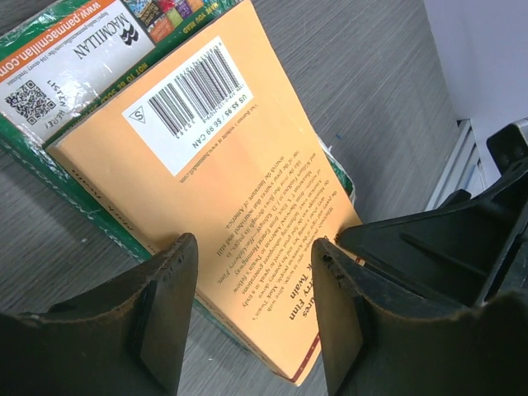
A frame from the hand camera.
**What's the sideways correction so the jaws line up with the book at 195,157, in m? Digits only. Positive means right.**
-0.024

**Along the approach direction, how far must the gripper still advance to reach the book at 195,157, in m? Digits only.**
0.029

